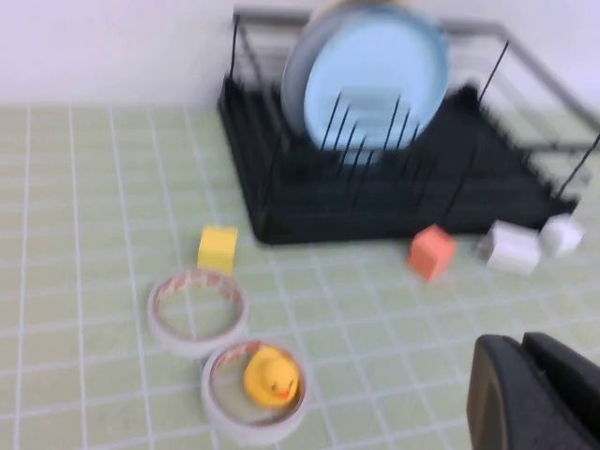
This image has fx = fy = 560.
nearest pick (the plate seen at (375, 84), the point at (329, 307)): The point at (329, 307)
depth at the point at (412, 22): 66.6 centimeters
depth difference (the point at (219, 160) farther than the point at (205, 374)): 24.9 centimeters
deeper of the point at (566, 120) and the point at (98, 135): The point at (566, 120)
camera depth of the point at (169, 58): 75.1 centimeters
